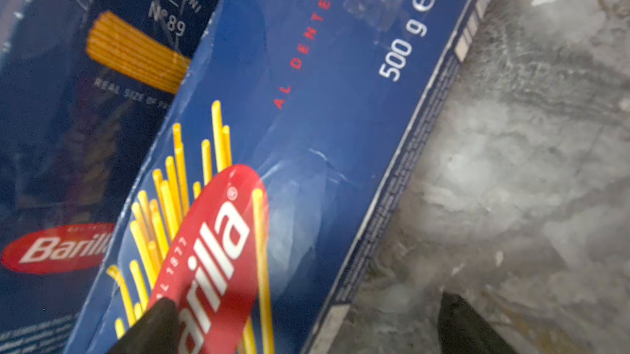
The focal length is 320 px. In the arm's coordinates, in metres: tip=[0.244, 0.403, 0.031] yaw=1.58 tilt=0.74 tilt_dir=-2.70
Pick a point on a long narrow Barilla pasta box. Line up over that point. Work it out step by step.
Long narrow Barilla pasta box: at (349, 14)
Going straight down, the gripper lands at: (301, 314)
Gap right in the picture ≈ 0.021 m
Gap up in the picture ≈ 0.073 m
Picture right, in the arm's axes = (cos(yaw), sin(yaw)) = (cos(1.58), sin(1.58)) = (-0.009, 1.000)
Picture up, in the arm's axes = (-sin(yaw), cos(yaw)) = (-1.000, -0.009)
Move = gap right * picture right + gap up * picture up = 0.021 * (-0.009, 1.000) + 0.073 * (-1.000, -0.009) = (-0.073, 0.020) m
New position = tip + move = (0.244, 0.403) + (-0.073, 0.020) = (0.171, 0.423) m
Length of the move = sqrt((-0.073)^2 + 0.020^2) = 0.076 m
Lined up before the move (within 0.02 m)? 0.076 >= 0.02, so no
